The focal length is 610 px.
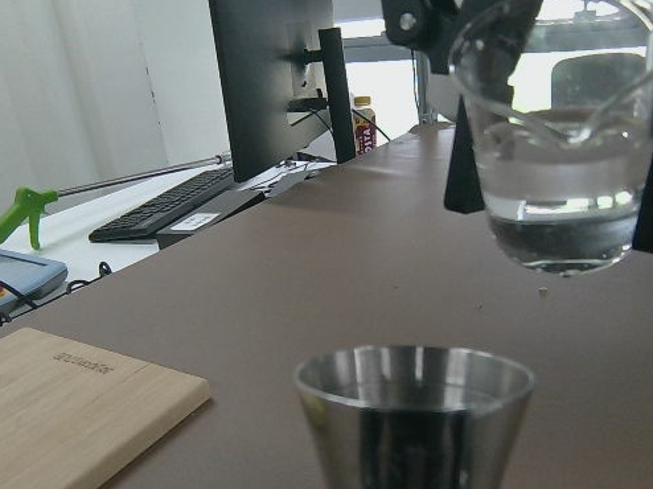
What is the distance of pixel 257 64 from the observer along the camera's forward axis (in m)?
0.997

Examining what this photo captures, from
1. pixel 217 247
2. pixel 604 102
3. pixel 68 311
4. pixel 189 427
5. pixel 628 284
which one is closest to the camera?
pixel 604 102

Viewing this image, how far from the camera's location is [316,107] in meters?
1.198

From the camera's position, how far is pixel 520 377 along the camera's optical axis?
0.151m

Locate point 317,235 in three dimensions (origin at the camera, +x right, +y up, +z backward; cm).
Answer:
(-1.1, 1.1, -79.5)

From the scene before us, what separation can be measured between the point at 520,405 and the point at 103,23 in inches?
98.09

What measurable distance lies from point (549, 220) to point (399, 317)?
42.5 cm

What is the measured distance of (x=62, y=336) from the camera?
61.2 centimetres

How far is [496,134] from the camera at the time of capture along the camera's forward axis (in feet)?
0.461

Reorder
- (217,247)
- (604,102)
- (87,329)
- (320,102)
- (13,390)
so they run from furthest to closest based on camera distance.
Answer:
(320,102) → (217,247) → (87,329) → (13,390) → (604,102)

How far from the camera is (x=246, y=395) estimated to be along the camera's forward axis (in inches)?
18.74

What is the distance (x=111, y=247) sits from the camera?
1.148m

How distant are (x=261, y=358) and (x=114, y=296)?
24.6 cm

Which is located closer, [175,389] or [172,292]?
[175,389]

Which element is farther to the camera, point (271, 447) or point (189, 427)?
point (189, 427)

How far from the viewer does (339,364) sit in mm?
131

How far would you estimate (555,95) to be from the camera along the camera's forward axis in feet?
0.436

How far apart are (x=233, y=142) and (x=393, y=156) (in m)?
0.338

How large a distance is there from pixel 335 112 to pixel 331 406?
1091 mm

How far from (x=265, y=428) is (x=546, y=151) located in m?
0.347

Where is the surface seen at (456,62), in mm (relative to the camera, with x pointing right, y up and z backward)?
(30, 42, -144)

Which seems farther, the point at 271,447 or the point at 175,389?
the point at 175,389

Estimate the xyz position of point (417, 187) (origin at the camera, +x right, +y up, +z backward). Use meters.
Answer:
(0.141, 0.089, -0.953)
